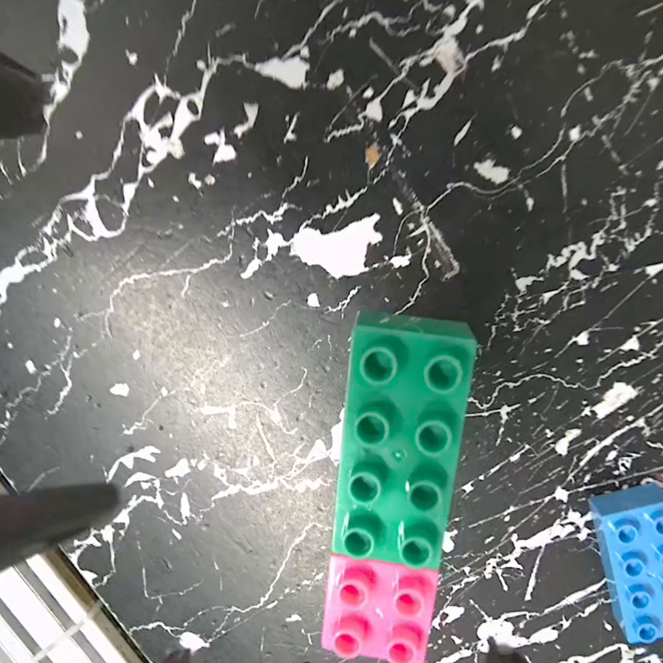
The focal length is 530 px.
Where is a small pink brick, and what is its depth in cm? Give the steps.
Location: (380, 598)
Opposite edges: (325, 604), (431, 620)
Size in pixels = sqrt((431 - 325)^2 + (620 - 604)^2) = 107 px
Actual size: about 3.1 cm
Distance = focal length * actual size / size in pixels = 530 * 3.1 / 107 = 15.4 cm
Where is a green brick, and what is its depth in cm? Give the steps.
Location: (411, 356)
Opposite edges: (387, 560), (417, 317)
Size in pixels = sqrt((417 - 387)^2 + (560 - 317)^2) = 245 px
Actual size: about 6.4 cm
Distance = focal length * actual size / size in pixels = 530 * 6.4 / 245 = 13.8 cm
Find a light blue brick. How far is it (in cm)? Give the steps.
Location: (634, 515)
Opposite edges: (629, 489), (661, 638)
Size in pixels = sqrt((661 - 629)^2 + (638 - 489)^2) = 152 px
Actual size: about 6.8 cm
Distance = focal length * actual size / size in pixels = 530 * 6.8 / 152 = 23.7 cm
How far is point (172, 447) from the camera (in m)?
0.279
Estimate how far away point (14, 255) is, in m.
0.266
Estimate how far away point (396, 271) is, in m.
0.248
